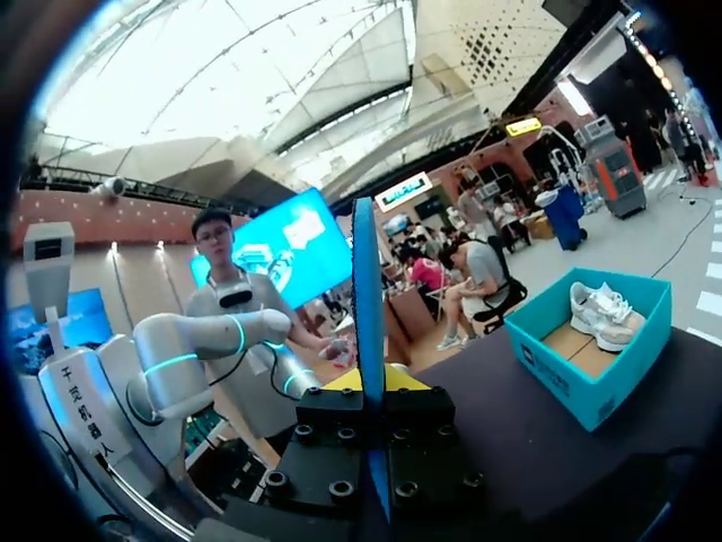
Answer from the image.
At what distance from the camera does pixel column 337, row 195 appear in cm? Number only.
651

Range to pixel column 362, row 146 in cm? Number only.
575

Quick sanity check: pixel column 348, row 130 more than 200 centimetres out from the camera? True or false?
true

Compute the depth of pixel column 208, row 289 in camera coordinates. (Unit: cm) Number only.
75

How do pixel column 495, row 184 and pixel column 182, row 308 compare, which is closer to the camera?
pixel column 182, row 308

How far does pixel column 384, row 134 lie from the point of view of this shot in cm? Number only.
565

Judging from the image, how far is pixel column 495, row 184 from pixel column 348, row 130 in cm? Number only.
382

Estimate how far pixel column 182, row 308 lies from pixel column 208, row 289 in the physical scene. (Unit: cm) Number only.
230

